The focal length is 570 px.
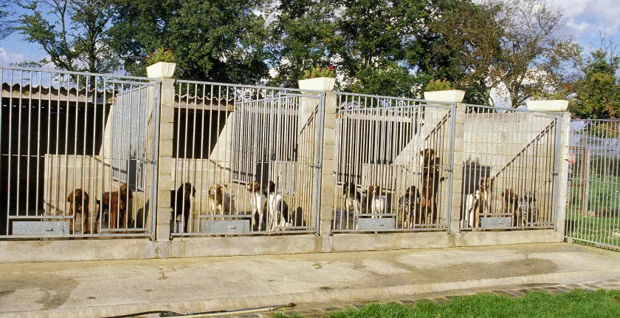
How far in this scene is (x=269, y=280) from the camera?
7727 millimetres

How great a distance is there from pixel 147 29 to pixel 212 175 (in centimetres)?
1561

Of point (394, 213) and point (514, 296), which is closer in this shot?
point (514, 296)

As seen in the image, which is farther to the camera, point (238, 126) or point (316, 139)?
point (238, 126)

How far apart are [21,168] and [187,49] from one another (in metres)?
14.3

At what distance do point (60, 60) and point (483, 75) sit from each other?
854 inches

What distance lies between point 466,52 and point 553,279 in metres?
21.3

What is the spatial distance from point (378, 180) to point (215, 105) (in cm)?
405

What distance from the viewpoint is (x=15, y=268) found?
7.62 m

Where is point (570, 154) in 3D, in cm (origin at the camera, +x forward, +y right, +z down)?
(1217, 556, -10)

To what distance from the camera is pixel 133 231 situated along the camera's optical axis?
8.84 metres

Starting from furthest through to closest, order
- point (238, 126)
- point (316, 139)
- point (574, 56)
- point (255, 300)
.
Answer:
point (574, 56)
point (238, 126)
point (316, 139)
point (255, 300)

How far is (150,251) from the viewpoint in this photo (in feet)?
28.2

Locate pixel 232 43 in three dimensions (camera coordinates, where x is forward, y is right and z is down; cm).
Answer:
(2783, -381, -565)

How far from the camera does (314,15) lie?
97.8 ft

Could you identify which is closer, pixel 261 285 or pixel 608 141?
pixel 261 285

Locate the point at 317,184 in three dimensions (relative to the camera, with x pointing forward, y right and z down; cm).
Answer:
(988, 13, 44)

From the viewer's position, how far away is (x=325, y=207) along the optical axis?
9.88 metres

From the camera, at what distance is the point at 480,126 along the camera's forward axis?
12.9 meters

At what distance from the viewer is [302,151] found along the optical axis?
10.5 metres

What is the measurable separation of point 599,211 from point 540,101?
2569 mm

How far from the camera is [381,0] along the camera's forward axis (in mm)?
30156

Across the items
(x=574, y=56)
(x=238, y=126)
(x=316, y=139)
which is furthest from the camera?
(x=574, y=56)
